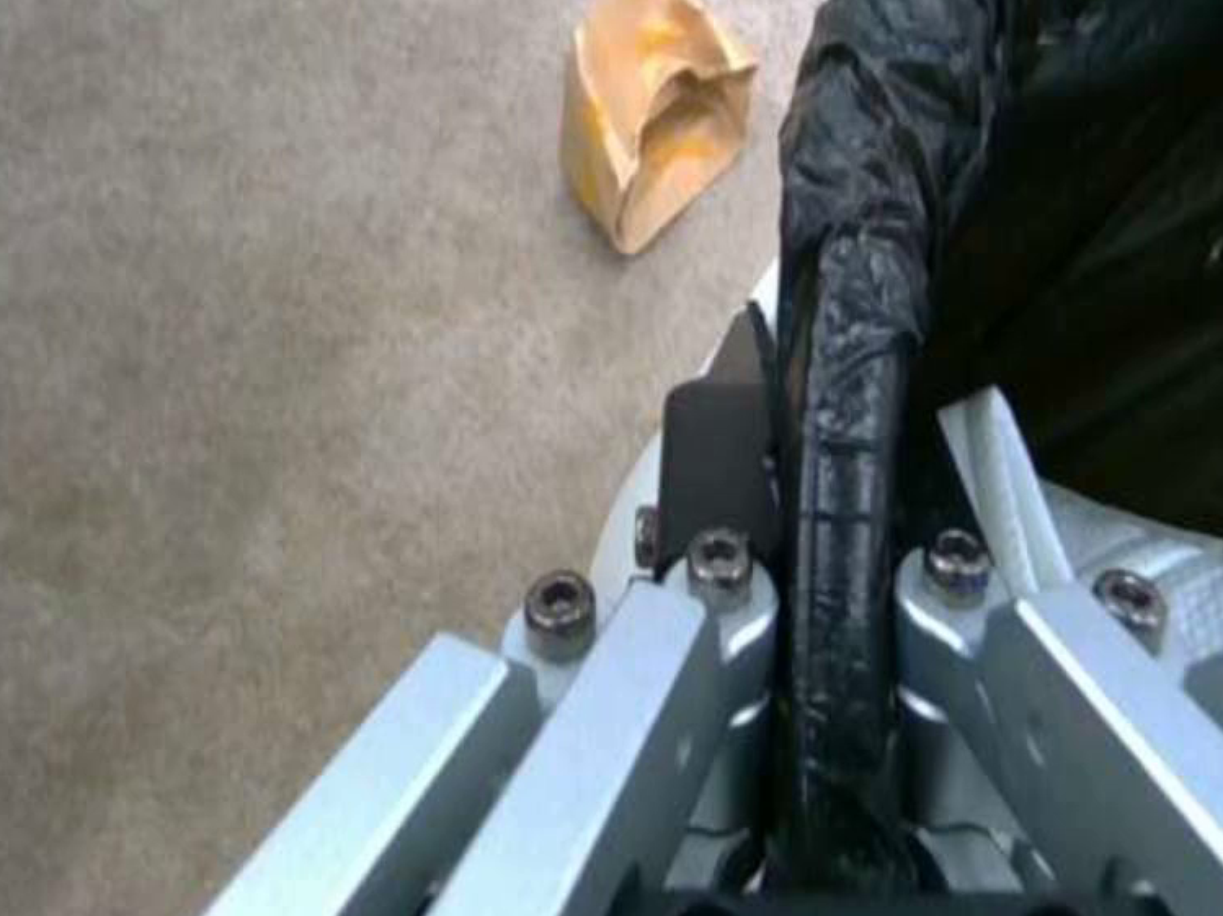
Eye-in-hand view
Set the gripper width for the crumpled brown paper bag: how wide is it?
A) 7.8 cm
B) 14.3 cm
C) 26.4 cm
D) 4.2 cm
B)
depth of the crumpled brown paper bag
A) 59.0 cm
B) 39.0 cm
A)
